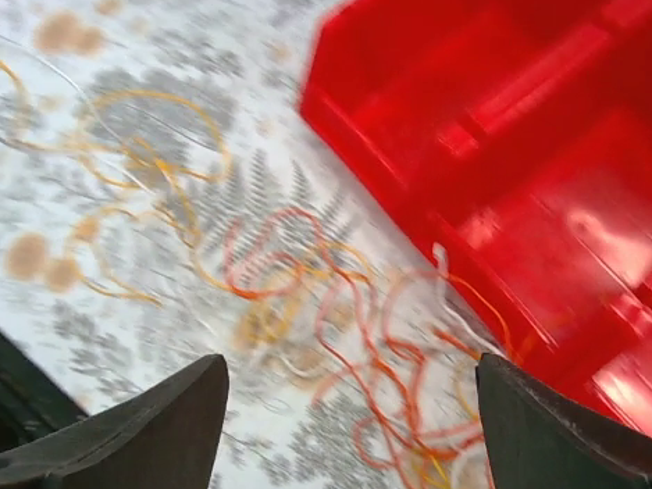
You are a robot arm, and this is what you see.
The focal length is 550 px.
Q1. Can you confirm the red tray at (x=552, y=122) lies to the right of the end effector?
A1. Yes.

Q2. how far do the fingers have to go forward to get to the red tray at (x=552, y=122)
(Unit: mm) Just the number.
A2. 196

